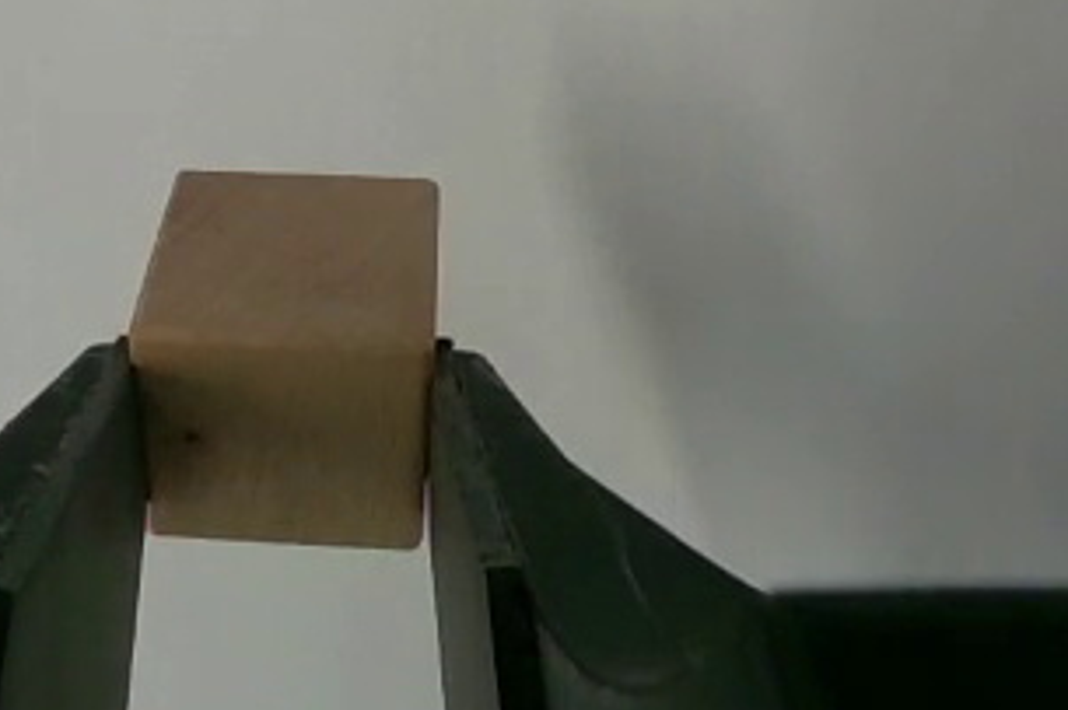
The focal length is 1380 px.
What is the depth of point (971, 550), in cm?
24.5
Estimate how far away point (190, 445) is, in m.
0.14
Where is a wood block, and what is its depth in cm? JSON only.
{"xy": [281, 334], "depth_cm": 13.8}
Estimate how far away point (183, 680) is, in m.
0.35
